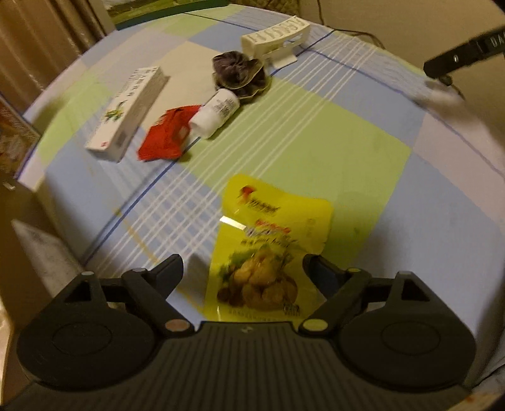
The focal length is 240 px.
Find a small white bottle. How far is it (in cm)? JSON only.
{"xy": [218, 114], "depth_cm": 20.2}
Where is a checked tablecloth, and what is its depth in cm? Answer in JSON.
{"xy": [331, 133], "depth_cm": 20.1}
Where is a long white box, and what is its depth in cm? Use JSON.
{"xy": [129, 114], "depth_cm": 21.7}
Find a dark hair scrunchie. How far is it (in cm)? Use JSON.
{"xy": [240, 74], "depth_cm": 20.5}
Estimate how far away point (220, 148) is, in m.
0.209
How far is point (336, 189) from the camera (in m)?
0.180
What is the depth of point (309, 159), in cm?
19.4
